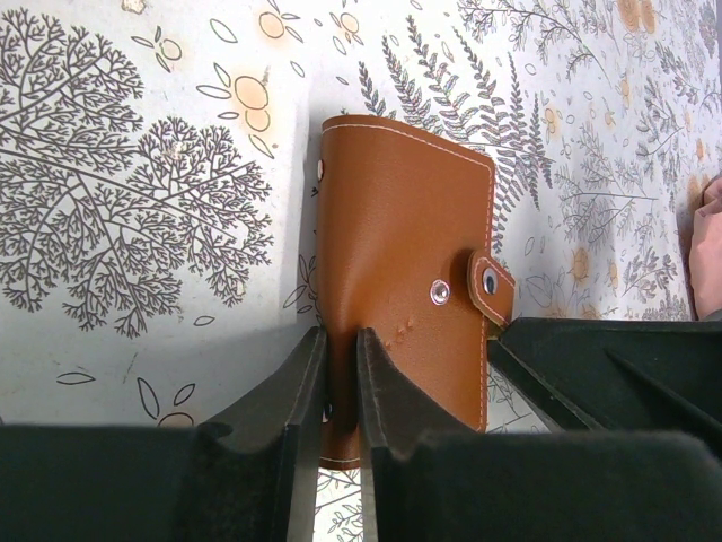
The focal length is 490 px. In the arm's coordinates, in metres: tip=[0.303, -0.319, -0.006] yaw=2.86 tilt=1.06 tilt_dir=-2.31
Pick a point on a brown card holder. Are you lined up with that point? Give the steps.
Brown card holder: pixel (416, 282)
Where the gripper would land if it went straight down: (324, 335)
Offset right in the picture ≈ 0.026 m
Offset up in the picture ≈ 0.017 m
Picture right, in the arm's axes = (cos(yaw), sin(yaw)) = (cos(2.86), sin(2.86)) = (-0.961, 0.278)
Picture up, in the arm's axes = (-sin(yaw), cos(yaw)) = (-0.278, -0.961)
Move = offset right · picture right + offset up · picture up = 0.026 · (-0.961, 0.278) + 0.017 · (-0.278, -0.961) = (-0.030, -0.009) m
Goal = tip + move = (0.303, -0.319) + (-0.030, -0.009) = (0.273, -0.328) m
Length of the move = √((-0.030)² + (-0.009)²) = 0.031 m
Lined up (within 0.02 m)? 0.031 ≥ 0.02, so no
